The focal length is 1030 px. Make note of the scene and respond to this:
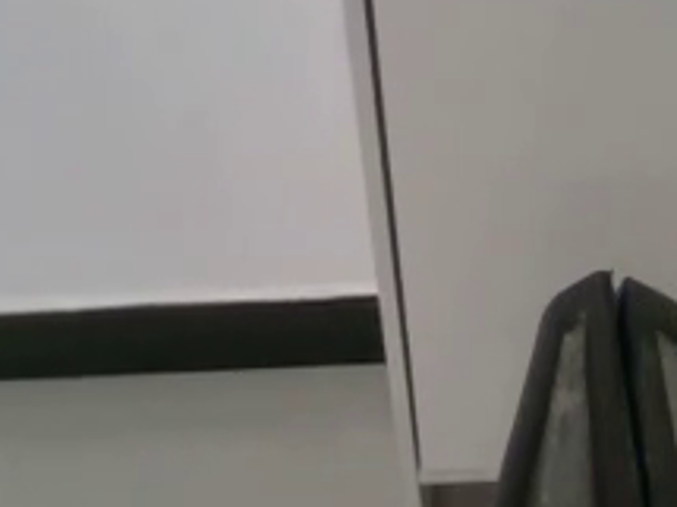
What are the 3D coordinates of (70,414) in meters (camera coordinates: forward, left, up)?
(0.851, 0.205, -0.129)

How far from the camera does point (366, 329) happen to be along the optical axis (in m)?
0.828

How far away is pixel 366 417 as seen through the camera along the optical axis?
80.4cm

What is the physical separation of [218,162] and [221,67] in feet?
0.238

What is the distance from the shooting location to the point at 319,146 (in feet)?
2.461

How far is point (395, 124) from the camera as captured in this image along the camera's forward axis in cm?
44.0

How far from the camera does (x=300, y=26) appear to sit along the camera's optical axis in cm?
70.0

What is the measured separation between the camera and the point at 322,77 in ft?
2.359

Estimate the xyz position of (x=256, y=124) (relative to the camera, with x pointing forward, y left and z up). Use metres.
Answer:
(0.745, 0.052, 0.087)

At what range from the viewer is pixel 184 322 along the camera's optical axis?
2.761ft

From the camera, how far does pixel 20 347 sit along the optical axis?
0.867 m

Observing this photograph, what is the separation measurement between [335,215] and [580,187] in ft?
1.137

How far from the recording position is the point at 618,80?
1.387 feet

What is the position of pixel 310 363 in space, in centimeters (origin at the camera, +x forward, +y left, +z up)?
(85.2, 2.0, -9.1)

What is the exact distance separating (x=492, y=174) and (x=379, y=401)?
391mm
